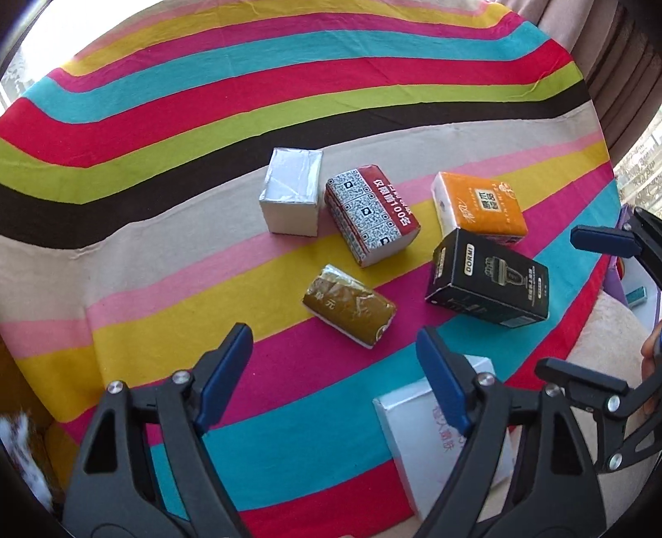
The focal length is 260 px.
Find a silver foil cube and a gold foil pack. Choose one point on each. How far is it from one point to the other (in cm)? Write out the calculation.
Silver foil cube: pixel (291, 190), depth ≈ 13.9 cm
Gold foil pack: pixel (349, 306), depth ≈ 12.9 cm
Gap across the image ≈ 7.0 cm
Depth gap = 13.9 - 12.9 = 1.0 cm
Distance = √(gap across the image² + depth gap²) = √(7.0² + 1.0²) = 7.1 cm
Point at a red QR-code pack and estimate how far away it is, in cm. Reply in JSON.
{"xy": [372, 213], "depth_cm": 14.8}
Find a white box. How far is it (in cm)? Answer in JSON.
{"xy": [438, 435], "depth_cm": 9.8}
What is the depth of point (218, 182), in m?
0.19
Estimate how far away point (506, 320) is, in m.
0.14
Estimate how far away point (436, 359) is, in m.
0.09
